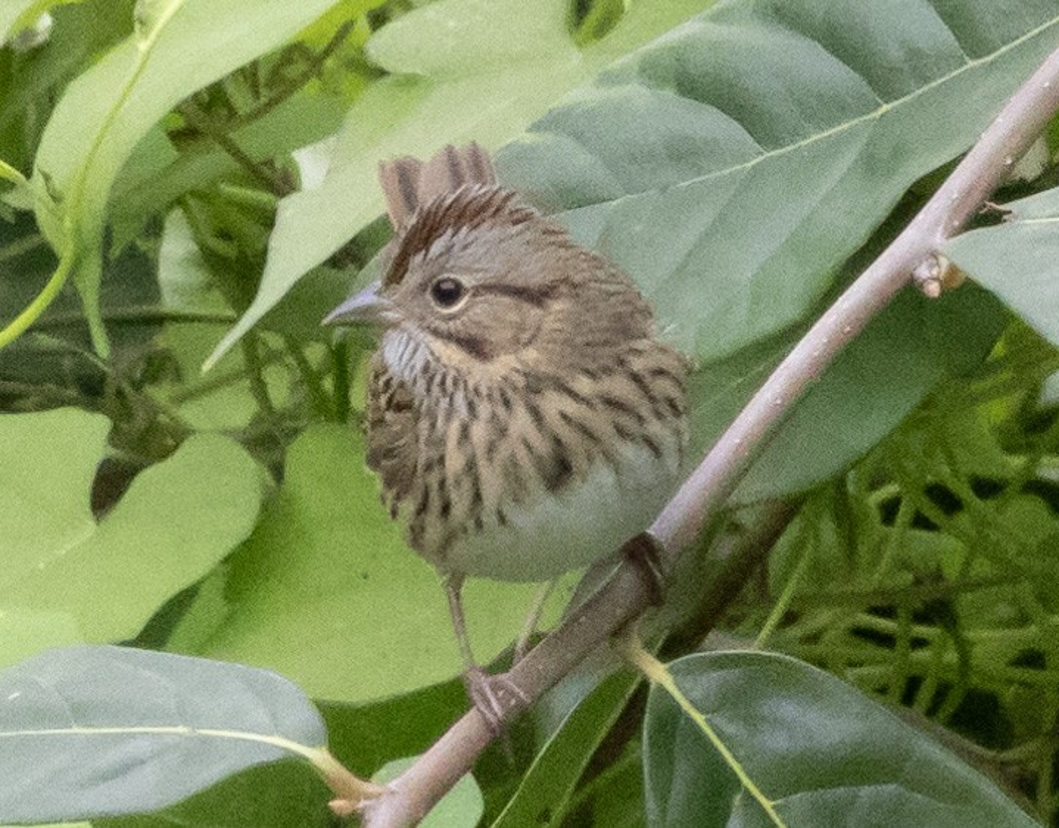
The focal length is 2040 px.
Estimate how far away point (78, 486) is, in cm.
41.3
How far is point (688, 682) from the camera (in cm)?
31.1
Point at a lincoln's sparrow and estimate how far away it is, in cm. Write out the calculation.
Pixel: (511, 383)
Opposite edges: (445, 149), (494, 710)
Apparent size = √((494 - 445)² + (710 - 149)²) = 563 px
True size ≈ 10.0 cm
Distance = focal length × true size / apparent size = 2040 × 10.0 / 563 = 36.2 cm
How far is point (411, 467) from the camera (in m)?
0.369
